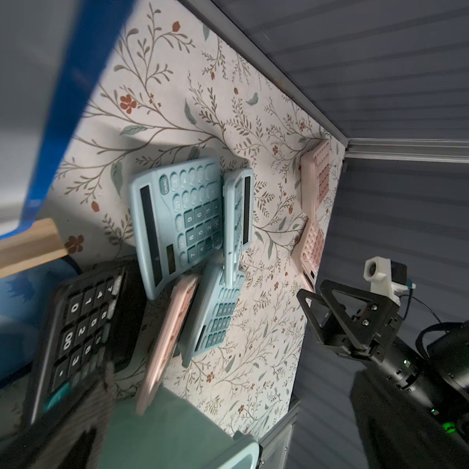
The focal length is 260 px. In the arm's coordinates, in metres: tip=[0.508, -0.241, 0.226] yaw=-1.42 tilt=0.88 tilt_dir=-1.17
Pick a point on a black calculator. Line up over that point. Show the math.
Black calculator: at (90, 329)
Spot straight below the gripper: (79, 276)
Offset right in the image: about 0.006 m
Offset up in the image: about -0.048 m
Image right, in the arm's axes = (cos(yaw), sin(yaw)) = (cos(-1.42), sin(-1.42)) = (0.150, -0.989)
Image up, in the arm's axes = (-sin(yaw), cos(yaw)) = (0.989, 0.150)
Move = offset right * image right + offset up * image up = 0.006 * (0.150, -0.989) + (-0.048) * (0.989, 0.150) = (-0.047, -0.013) m
Goal = tip + move = (0.508, -0.241) + (-0.047, -0.013) = (0.461, -0.254) m
Distance to move = sqrt((-0.047)^2 + (-0.013)^2) = 0.049 m
Lined up to begin with (within 0.02 m)? 0.049 >= 0.02, so no
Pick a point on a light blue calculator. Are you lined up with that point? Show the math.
Light blue calculator: at (176, 192)
Spot straight below the gripper: (79, 276)
Offset right in the image: about 0.119 m
Offset up in the image: about 0.038 m
Image right, in the arm's axes = (cos(yaw), sin(yaw)) = (cos(-1.42), sin(-1.42)) = (0.150, -0.989)
Image up, in the arm's axes = (-sin(yaw), cos(yaw)) = (0.989, 0.150)
Move = offset right * image right + offset up * image up = 0.119 * (0.150, -0.989) + 0.038 * (0.989, 0.150) = (0.055, -0.112) m
Goal = tip + move = (0.508, -0.241) + (0.055, -0.112) = (0.563, -0.353) m
Distance to move = sqrt(0.055^2 + (-0.112)^2) = 0.125 m
Lined up (within 0.02 m)? 0.125 >= 0.02, so no
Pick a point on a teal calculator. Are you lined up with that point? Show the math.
Teal calculator: at (215, 318)
Spot straight below the gripper: (79, 276)
Offset right in the image: about 0.173 m
Offset up in the image: about -0.132 m
Image right, in the arm's axes = (cos(yaw), sin(yaw)) = (cos(-1.42), sin(-1.42)) = (0.150, -0.989)
Image up, in the arm's axes = (-sin(yaw), cos(yaw)) = (0.989, 0.150)
Move = offset right * image right + offset up * image up = 0.173 * (0.150, -0.989) + (-0.132) * (0.989, 0.150) = (-0.105, -0.191) m
Goal = tip + move = (0.508, -0.241) + (-0.105, -0.191) = (0.403, -0.432) m
Distance to move = sqrt((-0.105)^2 + (-0.191)^2) = 0.218 m
Lined up (within 0.02 m)? 0.218 >= 0.02, so no
